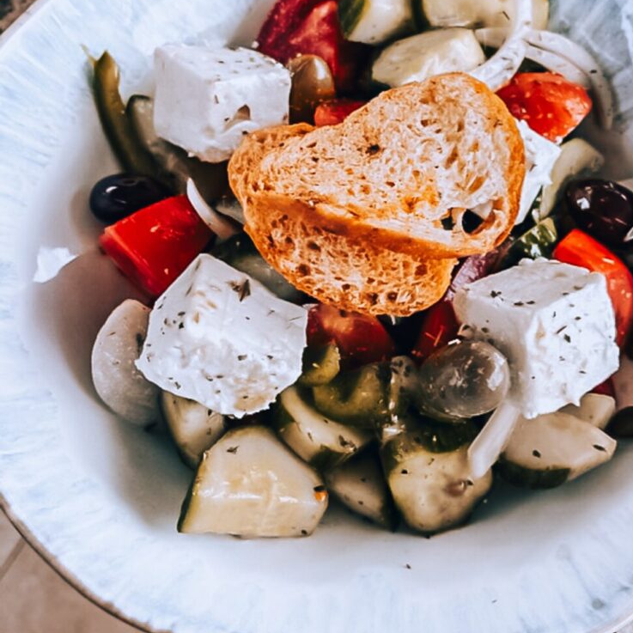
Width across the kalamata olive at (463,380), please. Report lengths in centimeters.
2.1cm
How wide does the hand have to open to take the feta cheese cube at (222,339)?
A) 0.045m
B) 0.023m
A
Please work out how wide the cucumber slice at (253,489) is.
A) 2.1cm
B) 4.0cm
B
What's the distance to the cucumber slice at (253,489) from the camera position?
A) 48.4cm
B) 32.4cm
B
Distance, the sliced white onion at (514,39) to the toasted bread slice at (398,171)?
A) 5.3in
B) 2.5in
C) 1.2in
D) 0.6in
B
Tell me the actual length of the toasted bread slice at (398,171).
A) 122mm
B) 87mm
B
